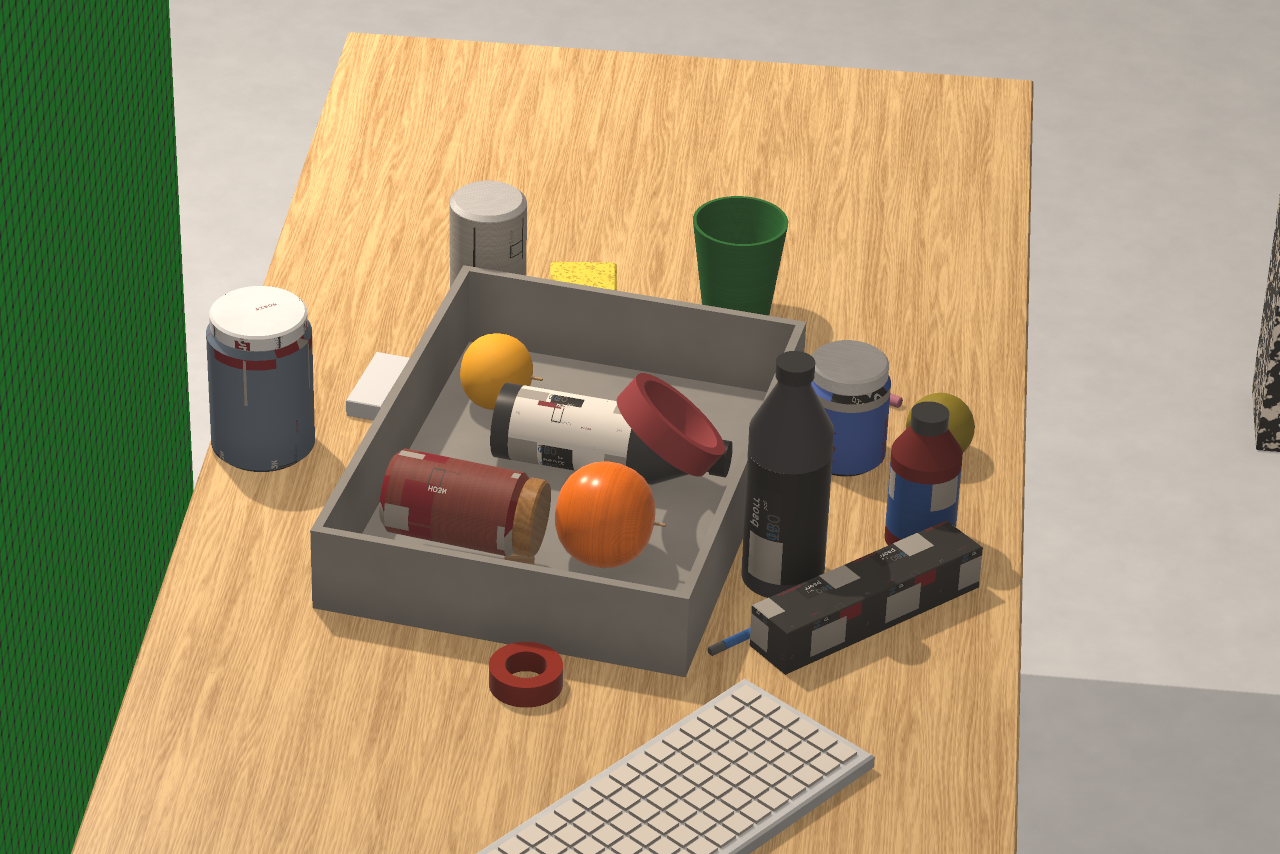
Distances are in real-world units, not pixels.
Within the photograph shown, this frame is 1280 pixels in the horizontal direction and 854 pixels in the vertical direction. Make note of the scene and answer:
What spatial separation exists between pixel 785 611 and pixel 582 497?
0.19 meters

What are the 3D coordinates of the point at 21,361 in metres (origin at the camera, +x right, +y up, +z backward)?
(-0.527, 0.056, -3.180)

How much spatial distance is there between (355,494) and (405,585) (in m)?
0.11

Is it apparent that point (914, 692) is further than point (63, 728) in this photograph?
No

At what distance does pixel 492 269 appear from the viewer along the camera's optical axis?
3190mm

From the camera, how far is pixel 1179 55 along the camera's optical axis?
5.21 m

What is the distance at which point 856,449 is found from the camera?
3.05 m

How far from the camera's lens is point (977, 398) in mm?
3174

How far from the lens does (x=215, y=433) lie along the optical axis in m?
3.05

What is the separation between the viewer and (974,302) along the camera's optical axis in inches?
129.87

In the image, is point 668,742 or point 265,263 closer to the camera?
point 668,742

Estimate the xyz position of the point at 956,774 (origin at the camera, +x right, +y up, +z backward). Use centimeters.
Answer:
(23.4, -25.7, -276.4)

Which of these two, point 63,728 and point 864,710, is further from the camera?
point 63,728

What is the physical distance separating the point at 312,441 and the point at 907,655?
53.9 cm

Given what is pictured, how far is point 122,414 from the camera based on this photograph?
3619 mm

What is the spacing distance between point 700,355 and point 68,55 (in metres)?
0.62

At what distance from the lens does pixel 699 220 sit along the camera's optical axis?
10.596 feet
